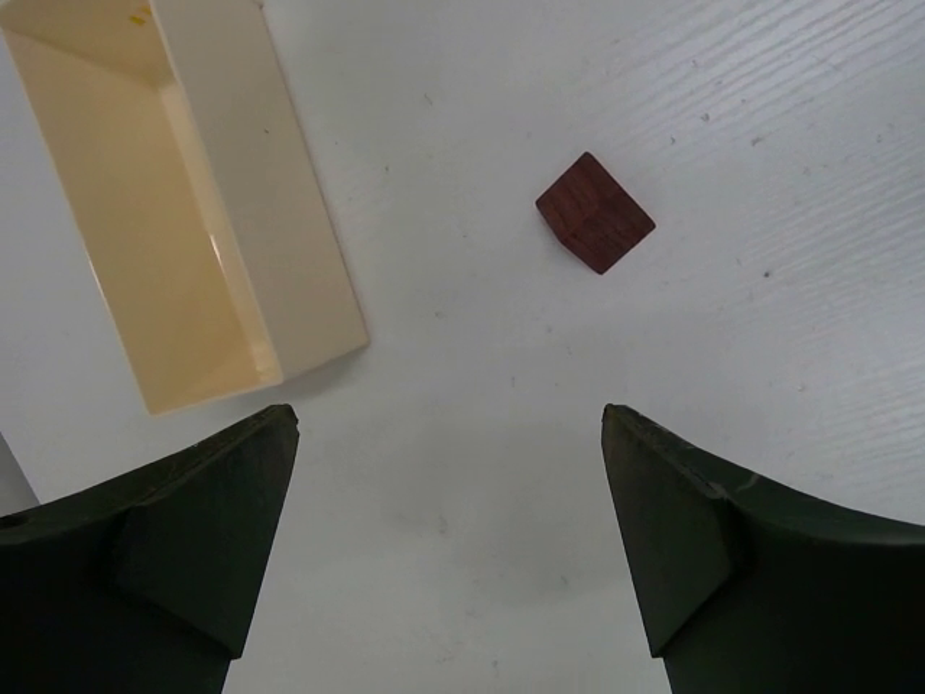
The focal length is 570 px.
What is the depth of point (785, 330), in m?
0.216
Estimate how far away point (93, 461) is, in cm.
35.6
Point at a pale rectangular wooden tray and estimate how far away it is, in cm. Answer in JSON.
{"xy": [239, 174], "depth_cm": 21.1}
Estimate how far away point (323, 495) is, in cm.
30.3
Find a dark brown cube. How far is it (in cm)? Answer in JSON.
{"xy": [596, 214], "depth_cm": 21.2}
